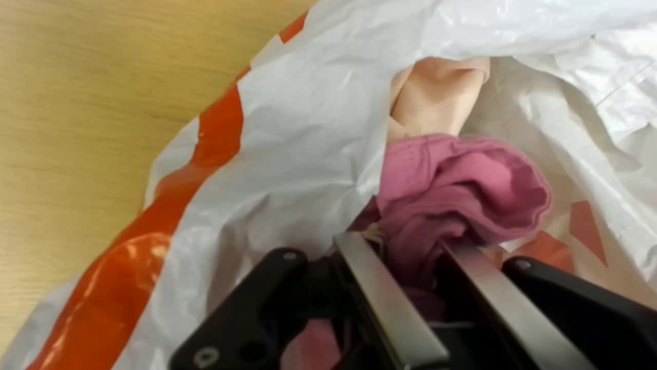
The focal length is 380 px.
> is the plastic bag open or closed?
It's open, with the cloth inside exposed.
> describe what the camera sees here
A gripper is reaching into a white and orange plastic bag on a wooden-looking surface, with its jaws around a pink cloth and a peach cloth just behind it.
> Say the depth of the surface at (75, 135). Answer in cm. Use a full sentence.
The picture puts the surface at (75, 135) at a depth of 23.9 cm.
